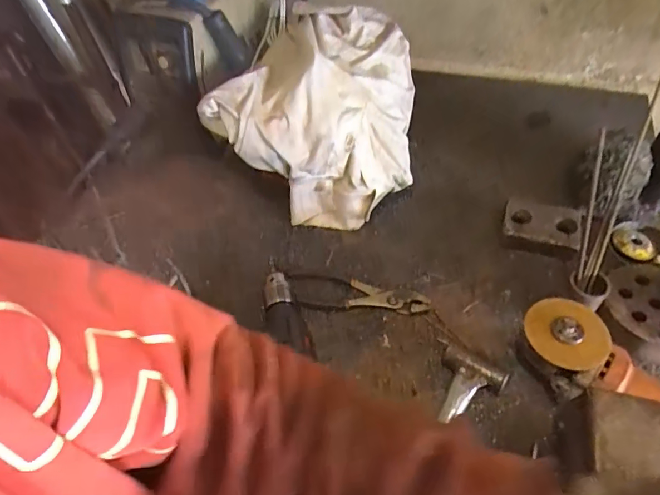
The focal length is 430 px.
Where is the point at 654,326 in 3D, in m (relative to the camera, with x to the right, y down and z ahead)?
(0.359, 0.087, 0.473)

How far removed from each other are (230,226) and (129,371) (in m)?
0.430

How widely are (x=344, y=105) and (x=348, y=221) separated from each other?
16.1 centimetres

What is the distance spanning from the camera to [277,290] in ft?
1.713

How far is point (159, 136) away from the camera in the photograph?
0.719 metres

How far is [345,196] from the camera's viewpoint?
585 millimetres

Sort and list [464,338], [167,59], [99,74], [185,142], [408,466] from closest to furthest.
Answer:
[408,466] < [464,338] < [167,59] < [185,142] < [99,74]

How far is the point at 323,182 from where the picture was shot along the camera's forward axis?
59.9cm

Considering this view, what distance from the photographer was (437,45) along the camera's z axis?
31.69 inches

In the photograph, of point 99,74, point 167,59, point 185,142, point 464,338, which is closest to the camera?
point 464,338

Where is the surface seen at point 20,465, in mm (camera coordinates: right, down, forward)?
(-130, 92, 180)

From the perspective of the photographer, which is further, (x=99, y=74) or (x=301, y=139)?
(x=99, y=74)

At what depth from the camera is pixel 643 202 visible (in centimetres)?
60.2

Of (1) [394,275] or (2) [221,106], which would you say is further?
(1) [394,275]

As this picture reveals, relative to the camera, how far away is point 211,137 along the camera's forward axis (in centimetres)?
69.4

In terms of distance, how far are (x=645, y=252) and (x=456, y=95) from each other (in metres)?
0.352

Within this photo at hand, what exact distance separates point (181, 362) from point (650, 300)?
51.1 cm

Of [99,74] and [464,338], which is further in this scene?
[99,74]

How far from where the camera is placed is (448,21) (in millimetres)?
778

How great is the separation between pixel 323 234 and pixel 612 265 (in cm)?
36.6

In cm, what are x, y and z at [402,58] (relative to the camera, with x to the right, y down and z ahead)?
(10.2, -26.6, 60.2)

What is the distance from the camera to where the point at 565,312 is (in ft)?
1.424

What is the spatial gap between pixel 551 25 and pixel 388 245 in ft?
1.597
